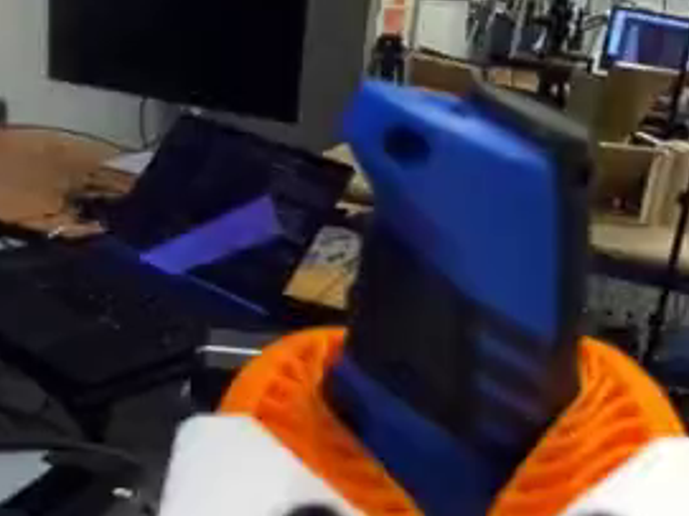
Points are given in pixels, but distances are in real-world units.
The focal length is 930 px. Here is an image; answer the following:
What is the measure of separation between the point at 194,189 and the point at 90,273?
0.542 feet

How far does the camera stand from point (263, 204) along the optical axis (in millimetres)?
1113

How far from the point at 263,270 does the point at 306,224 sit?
0.071 metres

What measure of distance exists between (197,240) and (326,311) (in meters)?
0.324

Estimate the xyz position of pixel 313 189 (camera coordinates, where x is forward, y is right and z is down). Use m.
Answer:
(1.088, -0.033, -0.080)

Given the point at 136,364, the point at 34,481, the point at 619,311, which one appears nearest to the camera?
the point at 34,481

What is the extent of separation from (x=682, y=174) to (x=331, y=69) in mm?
1348

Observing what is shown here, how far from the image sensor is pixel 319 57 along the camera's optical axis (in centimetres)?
317.0

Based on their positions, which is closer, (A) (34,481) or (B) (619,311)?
(A) (34,481)

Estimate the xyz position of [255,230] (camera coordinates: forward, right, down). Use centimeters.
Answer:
(110.0, -10.1, -3.2)

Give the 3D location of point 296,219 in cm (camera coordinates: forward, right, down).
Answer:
(107.8, -5.3, -4.4)

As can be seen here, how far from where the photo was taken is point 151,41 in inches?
77.15

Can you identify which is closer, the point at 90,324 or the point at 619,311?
the point at 90,324

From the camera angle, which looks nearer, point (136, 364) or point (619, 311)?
point (136, 364)

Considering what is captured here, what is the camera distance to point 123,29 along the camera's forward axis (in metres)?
1.990

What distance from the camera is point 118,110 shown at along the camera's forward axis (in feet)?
9.716

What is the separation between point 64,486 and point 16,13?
241.5cm

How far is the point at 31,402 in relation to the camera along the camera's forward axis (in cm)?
257.4

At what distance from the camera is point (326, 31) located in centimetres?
314.2

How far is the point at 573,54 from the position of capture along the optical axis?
13.258ft

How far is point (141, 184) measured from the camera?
122.2 cm

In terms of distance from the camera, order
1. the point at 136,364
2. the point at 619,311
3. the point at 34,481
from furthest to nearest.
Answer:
the point at 619,311, the point at 136,364, the point at 34,481

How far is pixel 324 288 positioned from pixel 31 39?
1562 mm
